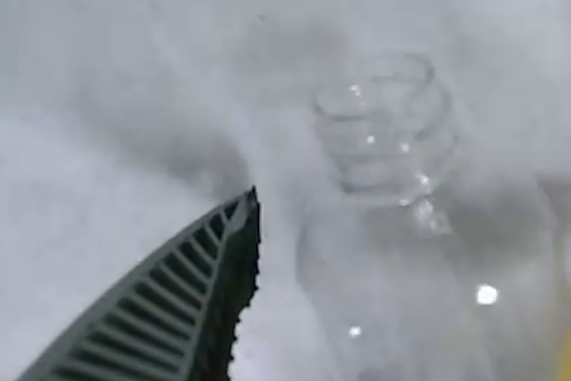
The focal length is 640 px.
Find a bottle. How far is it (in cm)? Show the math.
Position in the image: (431, 265)
Edges: (298, 247), (558, 247)
Span in pixels = 558 - 298 = 260 px
True span ≈ 5.1 cm
Distance = focal length × true span / span in pixels = 640 × 5.1 / 260 = 12.6 cm
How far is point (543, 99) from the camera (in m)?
0.116
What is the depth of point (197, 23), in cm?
11.1
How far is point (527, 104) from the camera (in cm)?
11.7
